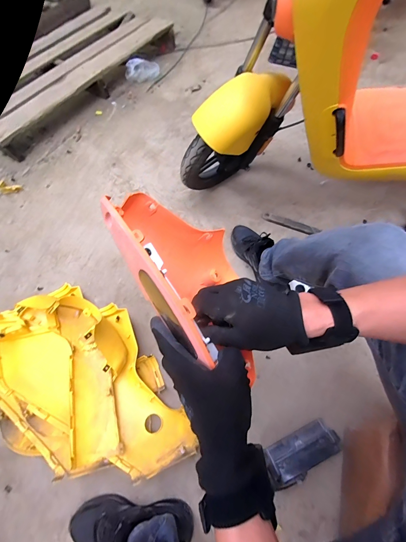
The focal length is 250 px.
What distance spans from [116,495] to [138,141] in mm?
1280

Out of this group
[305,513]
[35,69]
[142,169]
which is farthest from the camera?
[35,69]

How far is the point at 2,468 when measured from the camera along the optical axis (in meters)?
0.65

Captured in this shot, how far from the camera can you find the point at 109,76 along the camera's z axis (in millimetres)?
1330

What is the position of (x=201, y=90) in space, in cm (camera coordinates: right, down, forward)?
(-0.6, -92.7, 130.7)

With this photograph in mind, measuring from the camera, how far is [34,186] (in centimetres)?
108.9

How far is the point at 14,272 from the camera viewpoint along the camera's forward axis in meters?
0.90

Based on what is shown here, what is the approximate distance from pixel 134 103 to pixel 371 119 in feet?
3.64

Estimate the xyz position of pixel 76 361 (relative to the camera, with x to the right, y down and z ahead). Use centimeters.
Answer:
(-33.2, 23.6, 66.4)

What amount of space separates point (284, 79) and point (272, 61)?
1018 millimetres

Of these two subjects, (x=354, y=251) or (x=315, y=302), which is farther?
(x=354, y=251)

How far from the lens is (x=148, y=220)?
35.3 centimetres

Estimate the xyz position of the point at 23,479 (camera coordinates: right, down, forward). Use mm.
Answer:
(-450, 521, 634)

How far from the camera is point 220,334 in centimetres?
30.1

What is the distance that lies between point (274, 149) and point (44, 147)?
1.07 meters

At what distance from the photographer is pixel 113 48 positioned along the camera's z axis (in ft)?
4.45

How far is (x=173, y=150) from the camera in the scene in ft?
3.76

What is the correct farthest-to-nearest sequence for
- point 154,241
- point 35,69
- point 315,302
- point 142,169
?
point 35,69 → point 142,169 → point 154,241 → point 315,302

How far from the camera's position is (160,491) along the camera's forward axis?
24.24 inches

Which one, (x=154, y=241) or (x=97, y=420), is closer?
(x=154, y=241)

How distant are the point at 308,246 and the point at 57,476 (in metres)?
0.74

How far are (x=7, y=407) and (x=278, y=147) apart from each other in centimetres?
127.9

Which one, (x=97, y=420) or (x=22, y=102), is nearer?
(x=97, y=420)
